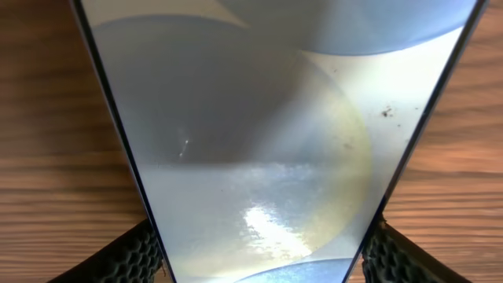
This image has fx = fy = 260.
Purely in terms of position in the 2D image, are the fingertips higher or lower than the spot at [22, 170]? lower
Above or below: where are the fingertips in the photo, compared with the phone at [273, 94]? below
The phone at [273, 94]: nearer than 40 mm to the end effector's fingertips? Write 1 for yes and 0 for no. 0
